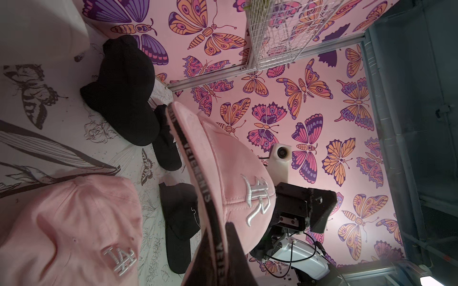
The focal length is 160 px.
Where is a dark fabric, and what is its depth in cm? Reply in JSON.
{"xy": [166, 150], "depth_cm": 51.1}
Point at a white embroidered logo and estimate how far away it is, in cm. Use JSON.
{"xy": [126, 257], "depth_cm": 21.9}
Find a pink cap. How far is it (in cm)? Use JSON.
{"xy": [74, 240], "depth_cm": 17.8}
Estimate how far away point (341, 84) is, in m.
0.765
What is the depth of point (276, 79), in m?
0.782
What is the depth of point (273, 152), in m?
0.316
